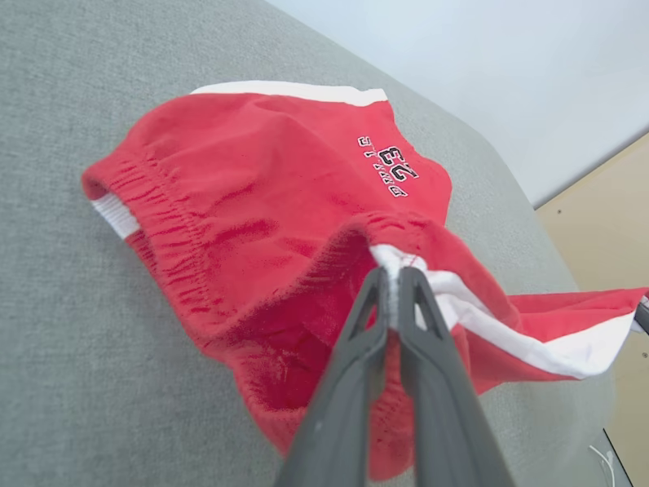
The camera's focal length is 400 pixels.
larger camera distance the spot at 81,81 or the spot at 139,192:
The spot at 81,81
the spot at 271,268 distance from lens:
0.17 m
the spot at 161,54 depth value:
0.25 m
